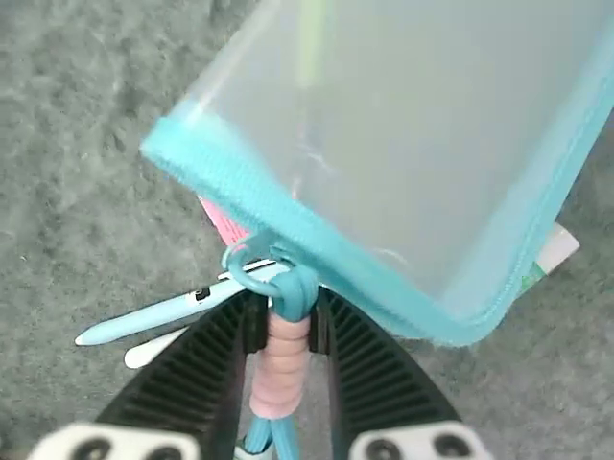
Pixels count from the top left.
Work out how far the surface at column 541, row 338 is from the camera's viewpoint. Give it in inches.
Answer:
10.0 inches.
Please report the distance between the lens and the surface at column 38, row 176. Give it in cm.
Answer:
21.2 centimeters.
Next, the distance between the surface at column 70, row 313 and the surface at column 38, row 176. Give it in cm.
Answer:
7.4 centimeters.
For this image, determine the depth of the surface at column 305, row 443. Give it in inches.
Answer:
10.4 inches.
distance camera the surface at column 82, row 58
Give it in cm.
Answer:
19.9 centimeters.
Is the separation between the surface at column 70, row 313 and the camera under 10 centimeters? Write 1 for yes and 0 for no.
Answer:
0
